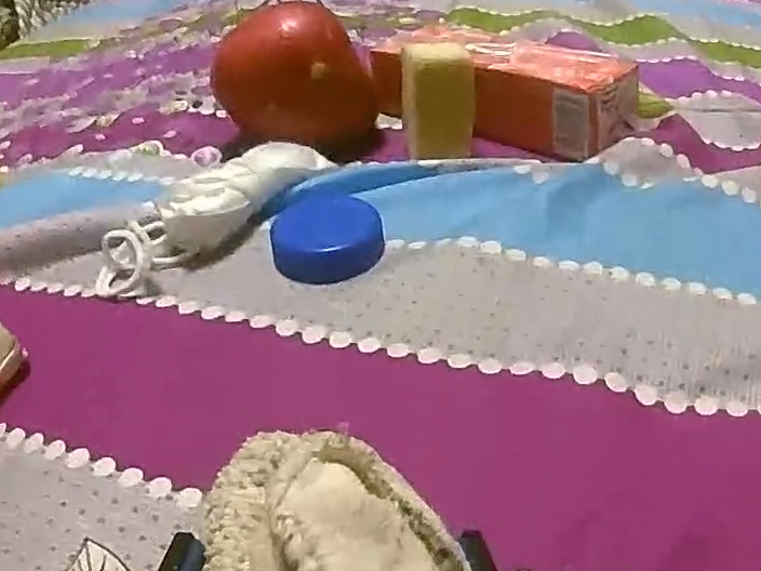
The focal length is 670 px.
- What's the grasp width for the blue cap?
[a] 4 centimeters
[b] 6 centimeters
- a
